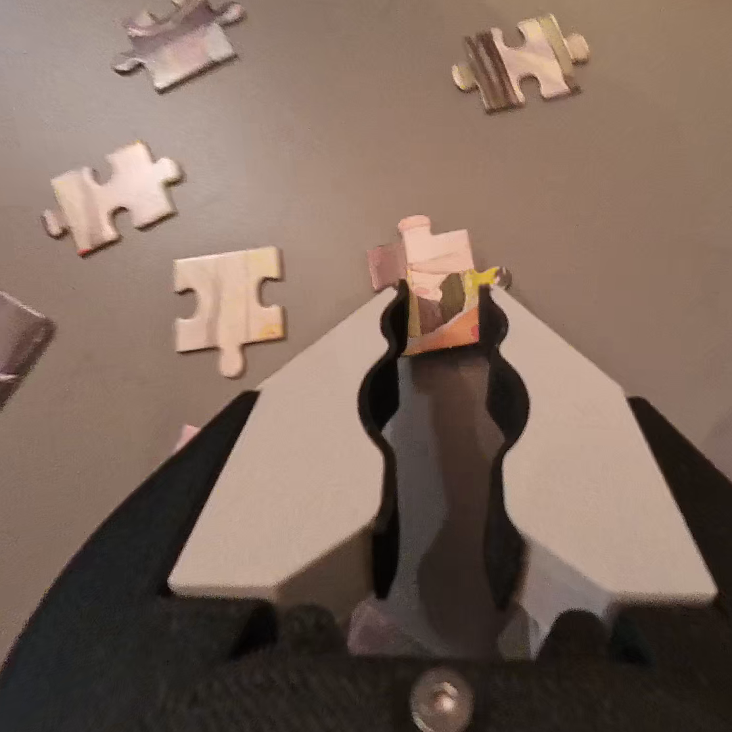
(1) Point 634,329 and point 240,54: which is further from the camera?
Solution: point 240,54
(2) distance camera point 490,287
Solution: 4.9 inches
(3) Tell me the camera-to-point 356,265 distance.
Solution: 6.8 inches
